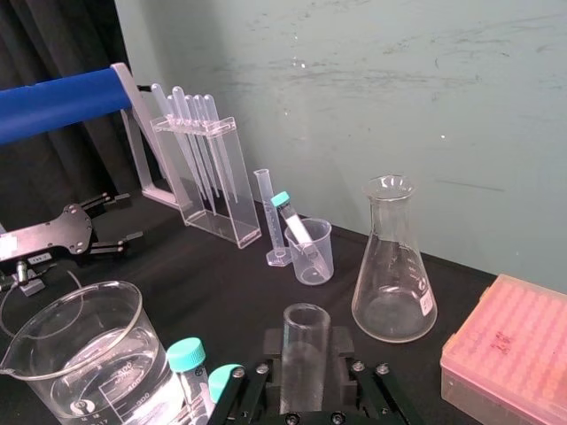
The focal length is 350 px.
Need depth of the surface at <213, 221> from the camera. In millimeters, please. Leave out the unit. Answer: 618
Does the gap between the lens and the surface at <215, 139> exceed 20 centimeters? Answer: yes
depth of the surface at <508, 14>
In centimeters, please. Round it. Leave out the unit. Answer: 48
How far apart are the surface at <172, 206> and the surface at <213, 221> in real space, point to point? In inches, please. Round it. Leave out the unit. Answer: 6
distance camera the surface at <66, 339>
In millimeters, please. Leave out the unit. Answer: 281
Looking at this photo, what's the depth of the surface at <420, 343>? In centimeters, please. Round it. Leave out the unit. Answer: 33
